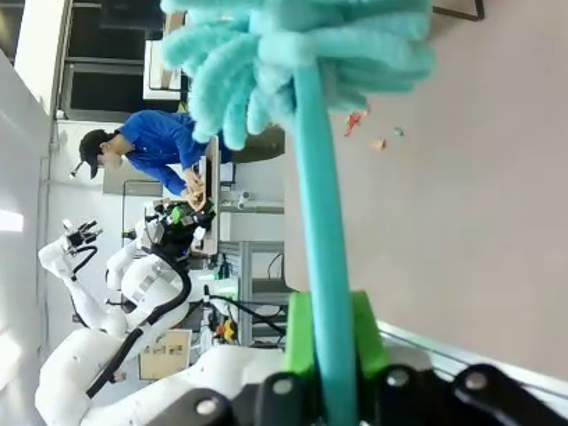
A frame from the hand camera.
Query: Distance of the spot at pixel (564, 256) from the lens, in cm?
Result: It's roughly 41.5 cm from the lens.
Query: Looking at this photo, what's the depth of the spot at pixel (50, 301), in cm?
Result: It's 565.5 cm away.
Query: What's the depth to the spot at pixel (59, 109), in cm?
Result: 565.2 cm, roughly.
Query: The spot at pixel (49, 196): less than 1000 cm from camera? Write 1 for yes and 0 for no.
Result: 1
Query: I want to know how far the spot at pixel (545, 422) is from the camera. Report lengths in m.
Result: Looks like 0.087 m.
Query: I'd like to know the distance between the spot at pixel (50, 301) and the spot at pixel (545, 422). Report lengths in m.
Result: Looks like 6.353 m.
